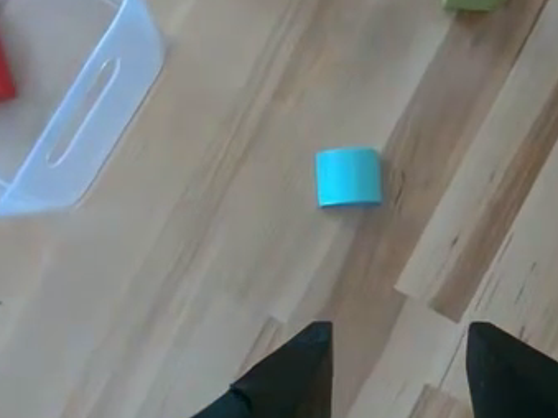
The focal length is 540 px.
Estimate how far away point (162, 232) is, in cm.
30.4
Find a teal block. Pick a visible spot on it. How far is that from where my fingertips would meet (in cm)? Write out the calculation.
Where the fingertips would meet: at (410, 350), depth ≈ 11.0 cm
Teal block: at (349, 178), depth ≈ 29.5 cm
Forward = object depth − fingertip depth = 29.5 − 11.0 = 18.5 cm
Right of the fingertips ≈ -1.6 cm
Down from the fingertips ≈ -6.2 cm
Straight-line distance = √(forward² + right² + down²) = √(18.5² + (-1.6)² + (-6.2)²) = 19.6 cm
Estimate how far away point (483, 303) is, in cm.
31.7
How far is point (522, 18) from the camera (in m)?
0.315
